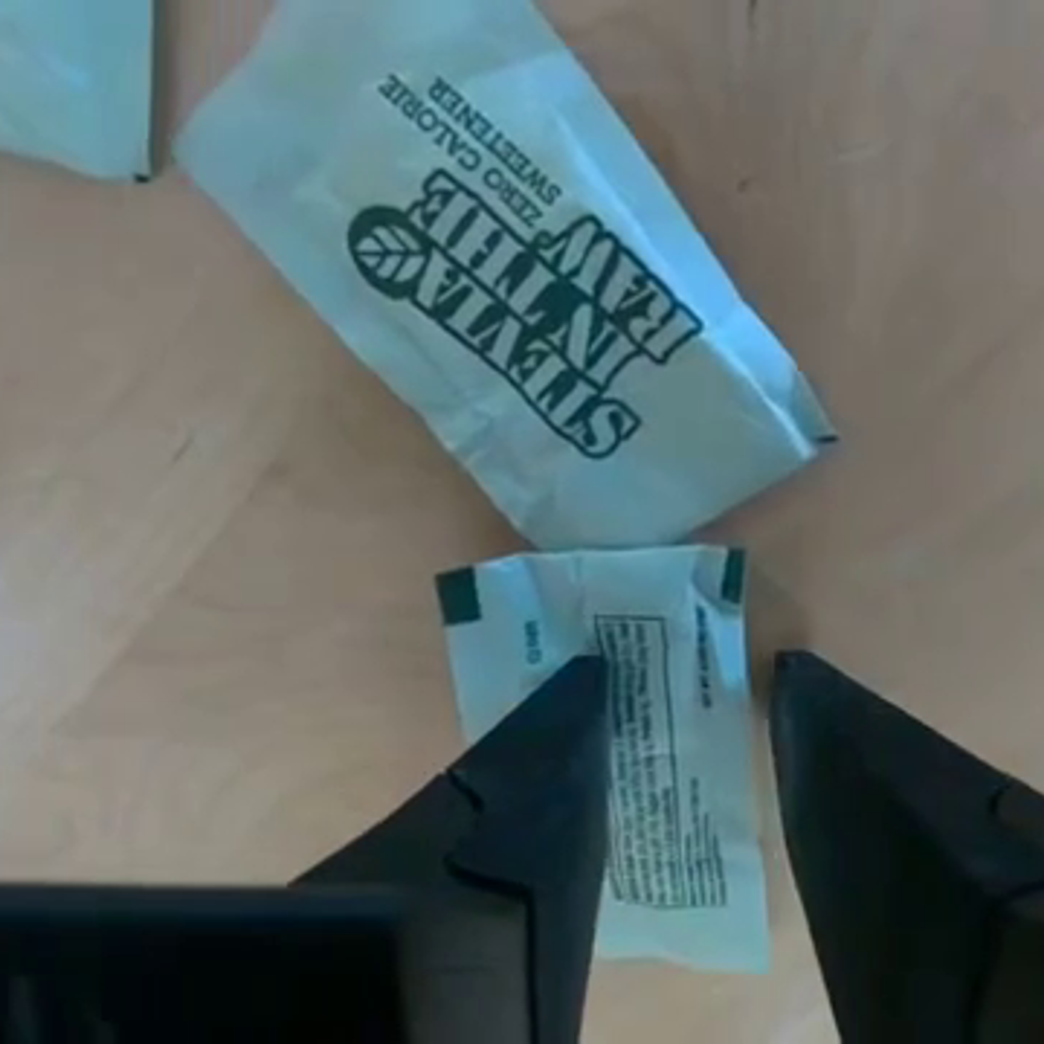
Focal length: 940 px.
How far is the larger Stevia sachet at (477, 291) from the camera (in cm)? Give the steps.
Real span ~ 3.1 cm
Edges: (384, 379), (635, 146)
Apparent span = sqrt((635 - 384)**2 + (379 - 146)**2) = 342 px
Distance from the camera = focal length * real span / apparent span = 940 * 3.1 / 342 = 8.5 cm
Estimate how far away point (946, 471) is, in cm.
8.9
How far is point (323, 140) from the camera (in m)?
0.081
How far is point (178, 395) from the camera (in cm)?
9.2
